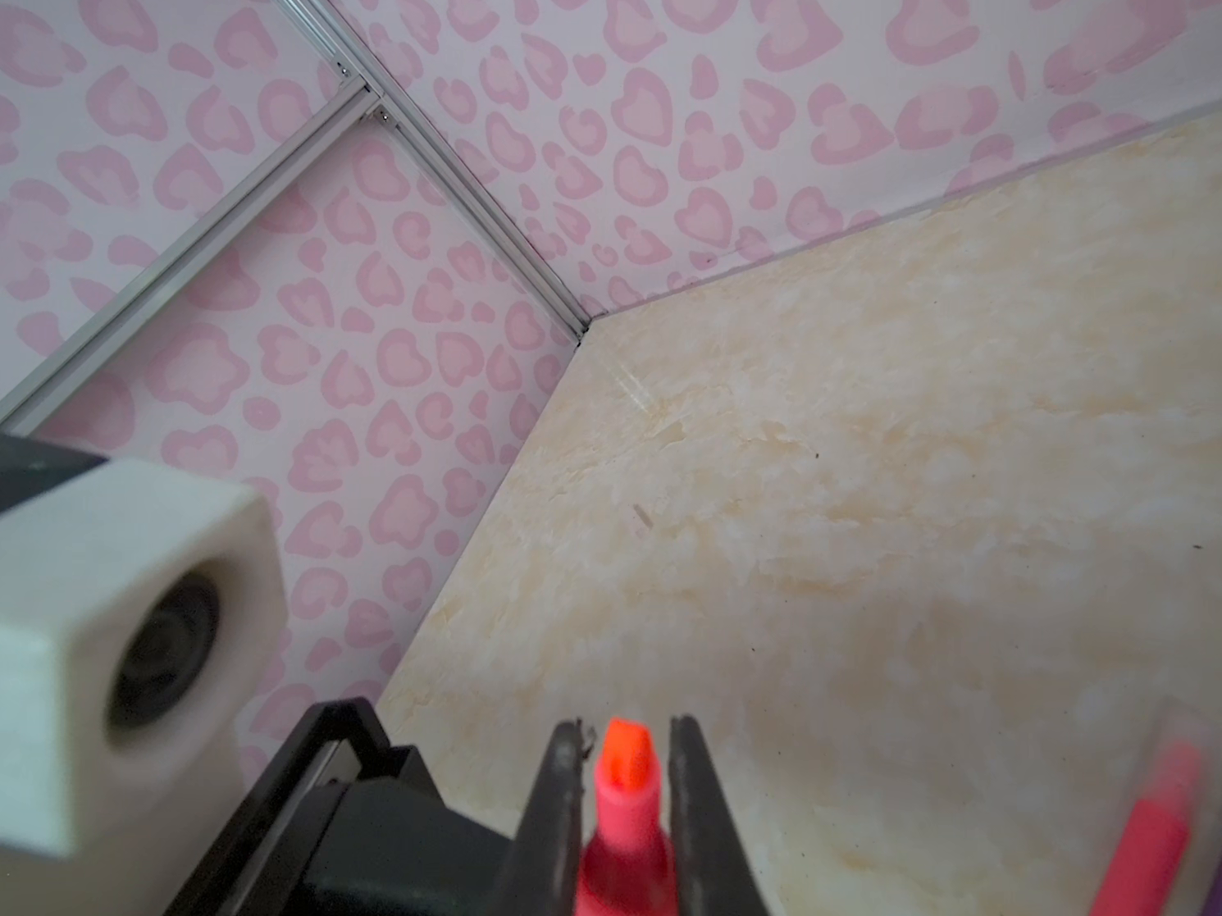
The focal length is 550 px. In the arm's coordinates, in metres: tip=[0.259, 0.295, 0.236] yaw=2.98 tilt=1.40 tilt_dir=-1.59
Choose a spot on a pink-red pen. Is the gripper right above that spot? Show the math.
Pink-red pen: pixel (624, 849)
Where the gripper would land: (612, 755)
Error right in the image: about 0.015 m
Error up in the image: about -0.019 m
Image right, in the arm's axes = (cos(yaw), sin(yaw)) = (cos(2.98), sin(2.98)) = (-0.987, 0.161)
Image up, in the arm's axes = (-sin(yaw), cos(yaw)) = (-0.161, -0.987)
Move = error right * image right + error up * image up = 0.015 * (-0.987, 0.161) + (-0.019) * (-0.161, -0.987) = (-0.012, 0.021) m
Target = tip + move = (0.259, 0.295) + (-0.012, 0.021) = (0.247, 0.316) m
Distance to move = sqrt((-0.012)^2 + 0.021^2) = 0.024 m
Lined up (within 0.02 m)? 0.024 >= 0.02, so no
